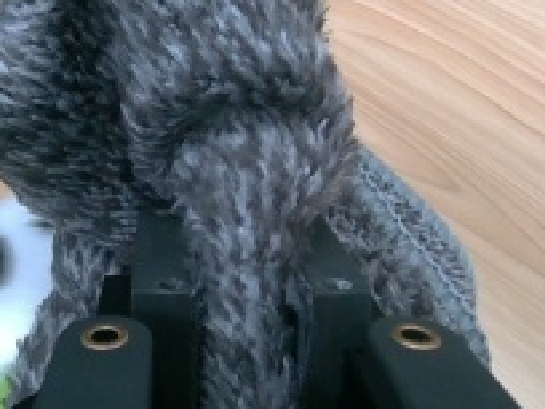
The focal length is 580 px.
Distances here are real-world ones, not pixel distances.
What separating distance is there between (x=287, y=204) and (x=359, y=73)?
254 mm

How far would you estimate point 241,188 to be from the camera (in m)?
0.082

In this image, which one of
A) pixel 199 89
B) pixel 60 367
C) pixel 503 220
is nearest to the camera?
pixel 60 367

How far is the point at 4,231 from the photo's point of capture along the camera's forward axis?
0.598 ft

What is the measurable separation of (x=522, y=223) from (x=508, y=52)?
0.331 ft

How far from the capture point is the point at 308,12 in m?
0.089

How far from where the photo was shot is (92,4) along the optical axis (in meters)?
0.084

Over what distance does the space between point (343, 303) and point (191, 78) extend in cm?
3.7

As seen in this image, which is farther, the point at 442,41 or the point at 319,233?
the point at 442,41

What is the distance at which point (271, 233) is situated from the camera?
0.267 feet

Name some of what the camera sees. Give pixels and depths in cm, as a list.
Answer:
- fuzzy grey knitted cloth toy (201, 92): 8.2 cm

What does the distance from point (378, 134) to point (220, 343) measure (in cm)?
23.7

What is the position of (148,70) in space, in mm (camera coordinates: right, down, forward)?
(-18, -19, 81)

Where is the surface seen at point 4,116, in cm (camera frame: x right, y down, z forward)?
(-4.1, -1.4, 8.3)

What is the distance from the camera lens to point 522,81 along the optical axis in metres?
0.310

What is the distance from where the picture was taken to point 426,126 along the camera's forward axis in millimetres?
302

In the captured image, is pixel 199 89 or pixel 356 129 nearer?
pixel 199 89

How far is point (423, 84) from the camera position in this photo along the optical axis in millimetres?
316
